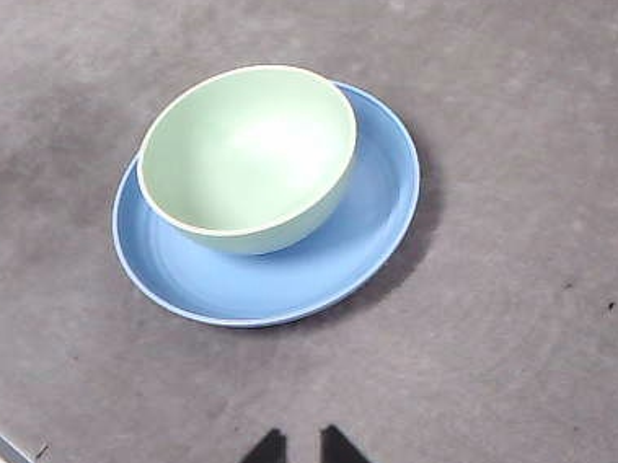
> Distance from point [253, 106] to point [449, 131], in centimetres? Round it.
roughly 13cm
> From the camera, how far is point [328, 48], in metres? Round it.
roughly 0.57m
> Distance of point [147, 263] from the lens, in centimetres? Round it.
roughly 46cm
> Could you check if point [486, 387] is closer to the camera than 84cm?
yep
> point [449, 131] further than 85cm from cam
nope
